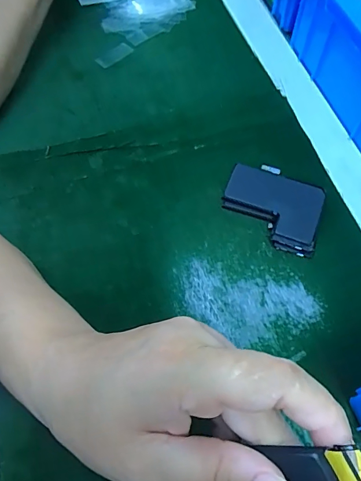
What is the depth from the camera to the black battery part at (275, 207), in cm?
31.5
